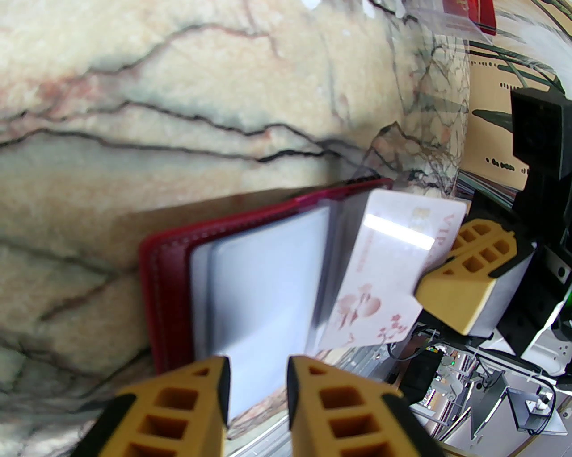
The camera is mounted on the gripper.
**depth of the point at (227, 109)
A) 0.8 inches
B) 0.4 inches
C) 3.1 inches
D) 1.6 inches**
C

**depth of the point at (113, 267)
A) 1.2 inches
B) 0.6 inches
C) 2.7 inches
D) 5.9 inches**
C

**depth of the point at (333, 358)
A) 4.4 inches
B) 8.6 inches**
B

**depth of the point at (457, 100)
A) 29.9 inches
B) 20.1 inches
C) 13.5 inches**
C

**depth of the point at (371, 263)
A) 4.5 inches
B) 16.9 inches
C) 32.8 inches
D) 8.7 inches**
A

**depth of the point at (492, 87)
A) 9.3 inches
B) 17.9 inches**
B

